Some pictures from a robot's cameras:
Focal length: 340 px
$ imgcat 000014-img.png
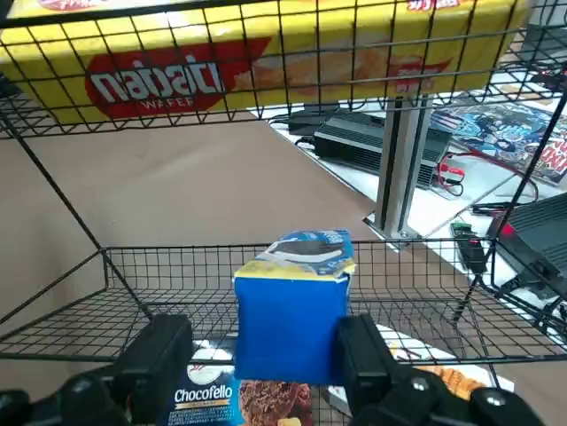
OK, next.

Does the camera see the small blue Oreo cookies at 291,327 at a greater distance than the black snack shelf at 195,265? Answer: No.
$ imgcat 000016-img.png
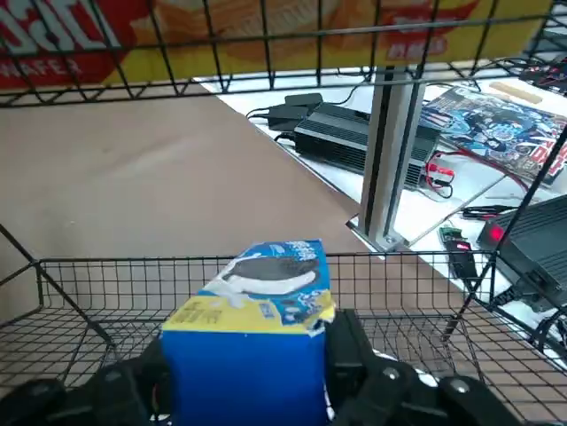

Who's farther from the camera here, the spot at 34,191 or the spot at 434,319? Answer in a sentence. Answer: Given the spot at 34,191 and the spot at 434,319, the farther one from the lens is the spot at 34,191.
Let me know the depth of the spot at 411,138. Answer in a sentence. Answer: The distance from the camera to the spot at 411,138 is 15.6 in.
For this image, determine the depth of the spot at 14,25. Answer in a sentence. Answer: The estimated depth of the spot at 14,25 from the camera is 3.3 in.
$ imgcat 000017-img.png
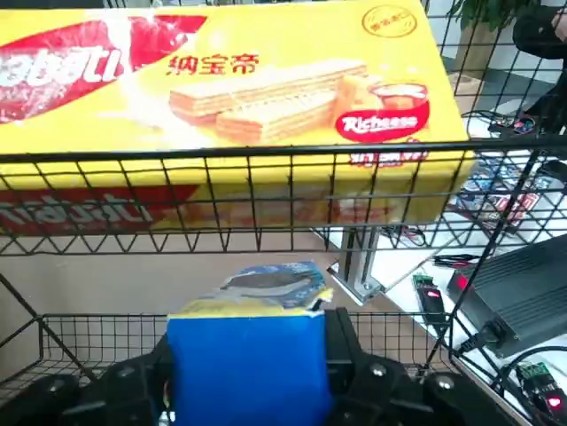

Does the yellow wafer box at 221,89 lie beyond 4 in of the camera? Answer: Yes.
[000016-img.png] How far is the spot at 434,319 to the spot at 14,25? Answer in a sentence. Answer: The spot at 434,319 and the spot at 14,25 sit about 17.5 in from each other.
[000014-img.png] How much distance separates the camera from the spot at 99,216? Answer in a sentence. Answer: Relative to the camera, the spot at 99,216 sits at a depth of 26.0 in.
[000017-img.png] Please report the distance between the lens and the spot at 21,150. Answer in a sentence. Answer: Seen from the camera, the spot at 21,150 lies at a depth of 4.5 in.
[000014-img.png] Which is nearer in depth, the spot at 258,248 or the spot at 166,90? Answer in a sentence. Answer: From the camera's viewpoint, the closer of the spot at 258,248 and the spot at 166,90 is the spot at 166,90.
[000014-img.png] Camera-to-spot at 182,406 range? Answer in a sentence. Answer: From the lens, the spot at 182,406 is about 13.3 in away.
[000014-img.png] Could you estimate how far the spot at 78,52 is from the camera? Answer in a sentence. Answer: Along the camera's viewing axis, the spot at 78,52 is 5.0 in out.
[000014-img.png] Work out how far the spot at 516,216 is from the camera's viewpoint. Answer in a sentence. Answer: The spot at 516,216 is at a depth of 19.4 in.
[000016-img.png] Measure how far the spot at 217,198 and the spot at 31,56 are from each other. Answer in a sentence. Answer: The distance from the spot at 217,198 to the spot at 31,56 is 20.1 in.
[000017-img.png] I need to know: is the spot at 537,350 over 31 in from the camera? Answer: No.
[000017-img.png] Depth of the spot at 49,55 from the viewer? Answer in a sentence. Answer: The distance from the camera to the spot at 49,55 is 5.4 in.
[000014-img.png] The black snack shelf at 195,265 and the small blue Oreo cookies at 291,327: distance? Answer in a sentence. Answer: The small blue Oreo cookies at 291,327 lies at a distance from the black snack shelf at 195,265 of about 17.0 in.
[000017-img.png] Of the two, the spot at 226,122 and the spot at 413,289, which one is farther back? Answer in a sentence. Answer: Ranking the spot at 226,122 and the spot at 413,289 by depth, the farther comes out as the spot at 413,289.
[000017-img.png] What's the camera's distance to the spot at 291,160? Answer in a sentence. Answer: Seen from the camera, the spot at 291,160 lies at a depth of 4.0 in.
